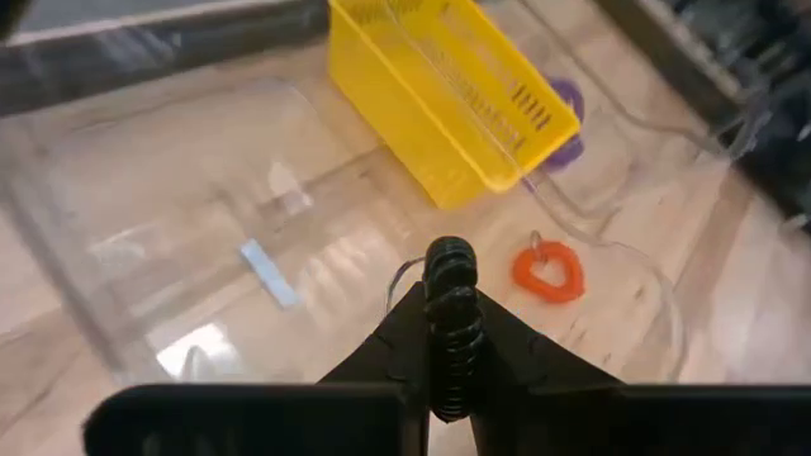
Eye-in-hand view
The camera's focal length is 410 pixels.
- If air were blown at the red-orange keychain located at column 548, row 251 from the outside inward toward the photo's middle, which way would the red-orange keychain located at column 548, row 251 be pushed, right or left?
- left
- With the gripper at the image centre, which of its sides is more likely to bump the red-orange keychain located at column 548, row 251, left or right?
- right
